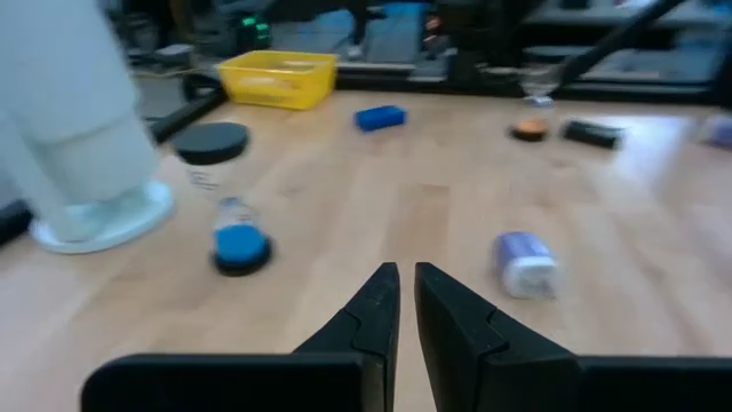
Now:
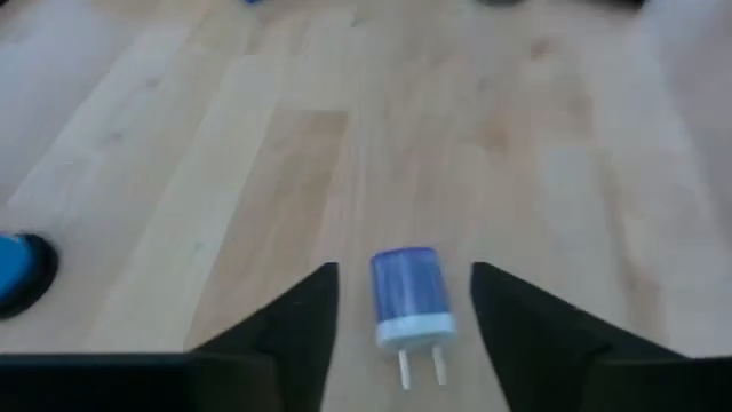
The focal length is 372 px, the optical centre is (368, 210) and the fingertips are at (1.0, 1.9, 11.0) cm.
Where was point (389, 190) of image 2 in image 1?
[485, 223]
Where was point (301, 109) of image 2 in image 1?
[418, 184]
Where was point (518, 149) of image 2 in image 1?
[559, 209]
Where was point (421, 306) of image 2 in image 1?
[532, 252]
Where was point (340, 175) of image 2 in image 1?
[452, 215]
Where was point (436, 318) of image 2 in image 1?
[541, 257]
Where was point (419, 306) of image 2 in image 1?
[531, 252]
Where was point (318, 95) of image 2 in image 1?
[426, 177]
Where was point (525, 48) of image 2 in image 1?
[548, 163]
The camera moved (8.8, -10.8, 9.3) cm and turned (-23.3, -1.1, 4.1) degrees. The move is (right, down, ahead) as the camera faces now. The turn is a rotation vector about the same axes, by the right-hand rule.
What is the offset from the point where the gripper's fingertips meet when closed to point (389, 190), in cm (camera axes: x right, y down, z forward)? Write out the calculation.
Same point in image 1: (485, 223)
Lens distortion: small
Without the rotation = (485, 223) rotated by (23.3, 1.1, -4.1) degrees = (497, 55)
Disparity in y = 55 - 190 = -135 px
Pixels from centre = 55 - 210 = -155 px
Depth = (focal length * move down - pixels from centre * move ahead) / disparity = (372 * (-10.8) - (-155) * 9.3) / (-135) = (-4017.6 - (-1441.5)) / (-135) = -2576.1 / (-135) = 19.1 cm
Right of the camera = (x - centre x) * depth / focal length = (389 - 368) * 19.1 / 372 = 1.1 cm
Down from the camera = (y - centre y) * depth / focal length = (190 - 210) * 19.1 / 372 = -1.0 cm
From the fingertips = (right, down, depth) - fingertips = (1.1, -1.0, 19.1) - (1.0, 1.9, 11.0) = (0.1, -2.9, 8.1) cm
Would the fingertips close on that exact spot? no
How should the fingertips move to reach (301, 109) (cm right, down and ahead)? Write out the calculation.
Same point in image 1: (418, 184)
Lens distortion: small
Without the rotation = (418, 184) rotated by (23.3, 1.1, -4.1) degrees = (424, 13)
Disparity in x = 424 - 301 = 123 px
Pixels from centre = 424 - 368 = 56 px
Depth = (focal length * move right - pixels from centre * move ahead) / disparity = (372 * 8.8 - 56 * 9.3) / 123 = (3273.6 - 520.8) / 123 = 2752.8 / 123 = 22.4 cm
Right of the camera = (x - centre x) * depth / focal length = (301 - 368) * 22.4 / 372 = -4.0 cm
Down from the camera = (y - centre y) * depth / focal length = (109 - 210) * 22.4 / 372 = -6.1 cm
From the fingertips = (right, down, depth) - fingertips = (-4.0, -6.1, 22.4) - (1.0, 1.9, 11.0) = (-5.0, -8.0, 11.4) cm
Would the fingertips close on that exact spot? no
